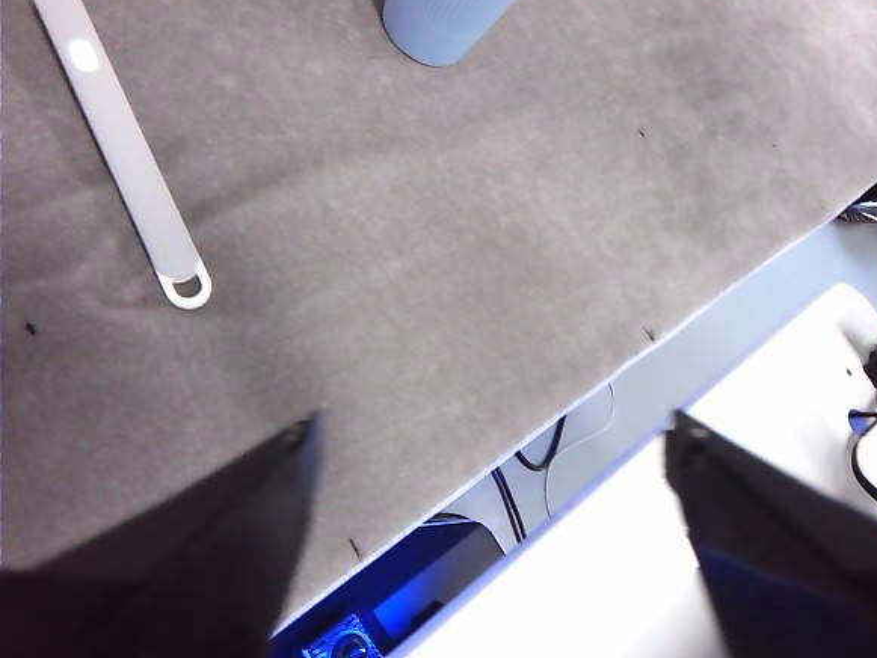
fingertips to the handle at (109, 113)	26 cm.
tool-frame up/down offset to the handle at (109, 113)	Up: 4 cm.
